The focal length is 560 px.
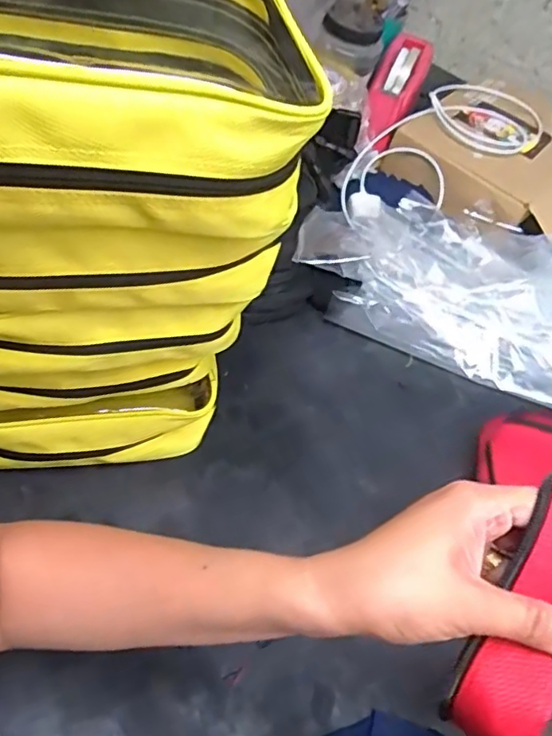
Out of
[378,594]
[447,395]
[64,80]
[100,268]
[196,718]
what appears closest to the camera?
[64,80]

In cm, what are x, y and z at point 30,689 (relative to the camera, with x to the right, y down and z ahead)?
(-18.3, 24.0, 38.7)

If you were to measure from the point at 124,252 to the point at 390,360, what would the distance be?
0.425 m

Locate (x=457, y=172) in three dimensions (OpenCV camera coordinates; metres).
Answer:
(0.237, -0.259, 0.797)

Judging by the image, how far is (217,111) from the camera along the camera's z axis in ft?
0.828

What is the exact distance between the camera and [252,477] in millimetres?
550

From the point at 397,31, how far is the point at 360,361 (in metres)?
0.573

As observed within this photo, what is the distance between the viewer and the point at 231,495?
0.540 metres

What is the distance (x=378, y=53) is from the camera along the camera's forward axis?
857mm

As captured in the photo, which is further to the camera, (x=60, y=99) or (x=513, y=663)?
(x=513, y=663)

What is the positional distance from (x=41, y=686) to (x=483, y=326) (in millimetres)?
588

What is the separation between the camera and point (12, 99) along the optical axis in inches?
8.56

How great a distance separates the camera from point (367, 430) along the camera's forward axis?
0.609 metres

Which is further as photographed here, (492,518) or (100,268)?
(100,268)

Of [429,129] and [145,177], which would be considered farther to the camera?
[429,129]

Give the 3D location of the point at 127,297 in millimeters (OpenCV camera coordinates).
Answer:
(-94, -44, 344)

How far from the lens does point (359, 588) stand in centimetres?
25.1

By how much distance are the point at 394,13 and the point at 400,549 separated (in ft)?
2.946

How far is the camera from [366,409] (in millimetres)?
623

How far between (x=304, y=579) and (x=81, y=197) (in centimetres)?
20.7

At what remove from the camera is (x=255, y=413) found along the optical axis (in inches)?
22.91

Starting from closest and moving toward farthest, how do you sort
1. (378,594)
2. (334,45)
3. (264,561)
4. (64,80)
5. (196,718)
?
(64,80) → (378,594) → (264,561) → (196,718) → (334,45)

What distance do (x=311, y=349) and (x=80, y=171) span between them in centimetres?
43.6
